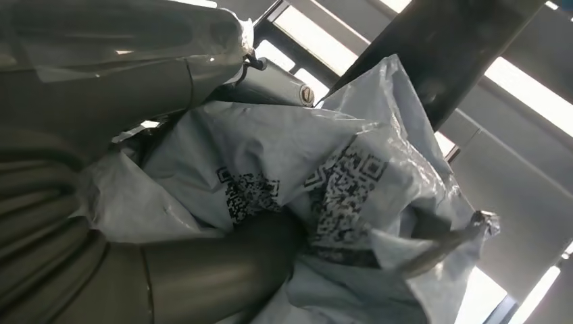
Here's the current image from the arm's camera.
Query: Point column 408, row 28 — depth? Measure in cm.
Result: The depth is 40.6 centimeters.
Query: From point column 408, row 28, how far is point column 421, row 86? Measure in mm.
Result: Best guess: 88 millimeters.
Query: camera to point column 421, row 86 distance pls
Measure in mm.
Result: About 394 millimeters.
